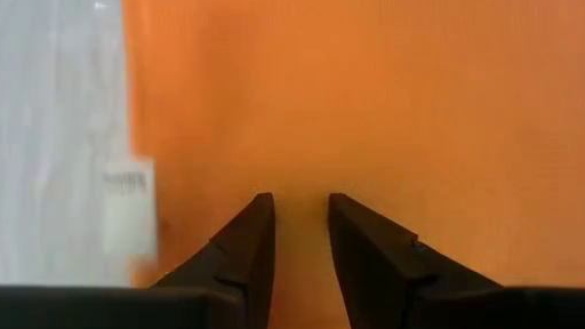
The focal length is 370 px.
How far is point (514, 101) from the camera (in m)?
0.118
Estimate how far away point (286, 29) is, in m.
0.119
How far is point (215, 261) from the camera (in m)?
0.065
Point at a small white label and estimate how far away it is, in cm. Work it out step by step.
Location: (130, 209)
Edge pixels: (129, 160), (131, 255)
Apparent span = sqrt((131 - 129)^2 + (255 - 160)^2) = 95 px
Actual span ≈ 3.1 cm
Distance from the camera = focal length * actual span / apparent span = 370 * 3.1 / 95 = 12.1 cm
